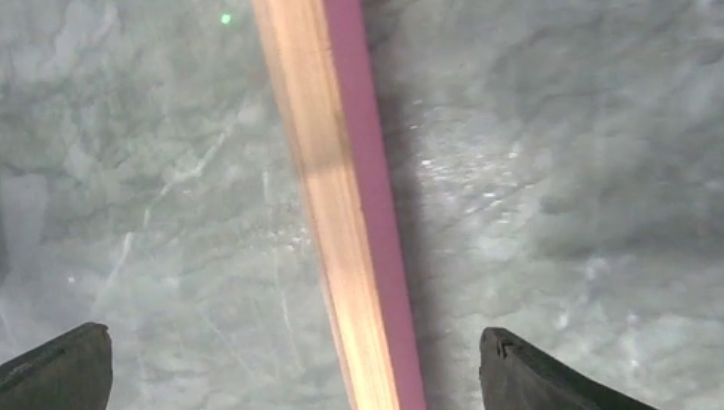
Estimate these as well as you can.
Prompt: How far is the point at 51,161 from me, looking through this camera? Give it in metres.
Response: about 0.212 m

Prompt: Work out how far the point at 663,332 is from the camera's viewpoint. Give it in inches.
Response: about 6.4 in

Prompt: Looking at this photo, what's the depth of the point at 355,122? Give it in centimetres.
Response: about 15.5 cm

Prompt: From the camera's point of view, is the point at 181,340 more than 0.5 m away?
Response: no

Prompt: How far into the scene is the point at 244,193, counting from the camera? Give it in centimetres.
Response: about 18.9 cm

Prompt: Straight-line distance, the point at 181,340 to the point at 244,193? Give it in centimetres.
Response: about 7.8 cm

